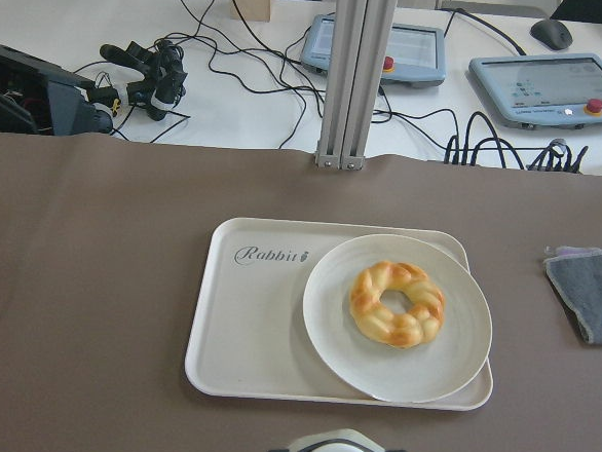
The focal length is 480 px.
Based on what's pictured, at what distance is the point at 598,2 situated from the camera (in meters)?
1.285

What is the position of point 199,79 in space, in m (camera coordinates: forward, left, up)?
(0.973, 0.206, 0.298)

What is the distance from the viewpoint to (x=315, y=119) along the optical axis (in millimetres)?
910

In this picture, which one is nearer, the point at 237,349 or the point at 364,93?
the point at 237,349

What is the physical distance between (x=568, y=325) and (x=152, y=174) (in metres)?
0.545

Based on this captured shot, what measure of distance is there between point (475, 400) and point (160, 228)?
400 millimetres

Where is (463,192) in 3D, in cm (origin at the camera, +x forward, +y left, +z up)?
(65.6, -22.4, 4.6)

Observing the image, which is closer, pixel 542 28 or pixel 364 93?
pixel 364 93

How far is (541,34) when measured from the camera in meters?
1.141

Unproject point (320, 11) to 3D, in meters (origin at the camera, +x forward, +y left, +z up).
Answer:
(1.180, -0.047, 0.531)

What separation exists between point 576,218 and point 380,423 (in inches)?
15.71

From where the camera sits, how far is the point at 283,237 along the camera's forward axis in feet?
1.931

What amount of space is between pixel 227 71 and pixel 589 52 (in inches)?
31.60

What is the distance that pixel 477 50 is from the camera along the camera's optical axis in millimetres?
1093

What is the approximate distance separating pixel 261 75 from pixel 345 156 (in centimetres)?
42.9

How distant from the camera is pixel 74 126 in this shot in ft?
2.458

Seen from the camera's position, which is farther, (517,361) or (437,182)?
(437,182)

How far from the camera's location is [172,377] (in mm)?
472

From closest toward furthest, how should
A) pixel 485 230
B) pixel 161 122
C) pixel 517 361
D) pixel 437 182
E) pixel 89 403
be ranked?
pixel 89 403 → pixel 517 361 → pixel 485 230 → pixel 437 182 → pixel 161 122

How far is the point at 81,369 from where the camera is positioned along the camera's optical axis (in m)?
0.473

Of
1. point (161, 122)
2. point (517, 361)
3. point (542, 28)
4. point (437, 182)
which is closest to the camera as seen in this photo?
point (517, 361)

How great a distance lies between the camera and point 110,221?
59.2 centimetres

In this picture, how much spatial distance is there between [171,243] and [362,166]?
10.95 inches
